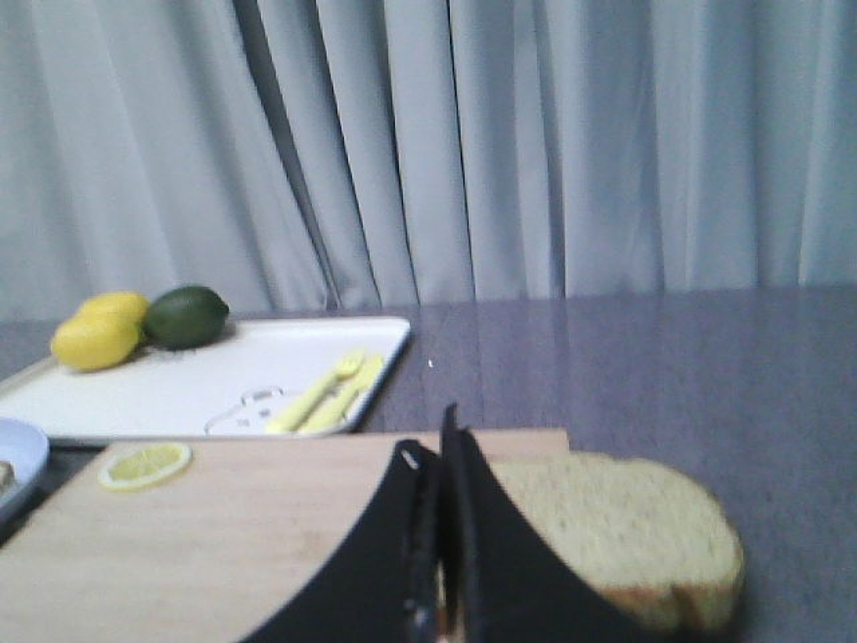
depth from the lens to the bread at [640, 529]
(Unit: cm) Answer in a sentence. From the lens, the bread at [640, 529] is about 30.7 cm away.
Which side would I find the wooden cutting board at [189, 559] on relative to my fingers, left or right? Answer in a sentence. Compared with the jaws, the wooden cutting board is off to the left.
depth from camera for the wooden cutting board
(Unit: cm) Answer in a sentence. The picture puts the wooden cutting board at a depth of 34.2 cm.
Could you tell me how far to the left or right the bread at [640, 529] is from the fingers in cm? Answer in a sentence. The TCP must translate sideways to align with the bread at [640, 529], by 9.6 cm to the right.
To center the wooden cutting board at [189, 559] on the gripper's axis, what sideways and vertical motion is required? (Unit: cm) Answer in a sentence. The gripper should go 12.5 cm to the left and 17.1 cm down.
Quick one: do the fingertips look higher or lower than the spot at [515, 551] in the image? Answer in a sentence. The fingertips are higher in the image.
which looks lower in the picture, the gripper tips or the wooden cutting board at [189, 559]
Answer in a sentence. In the picture, the wooden cutting board at [189, 559] appears lower than the gripper tips.
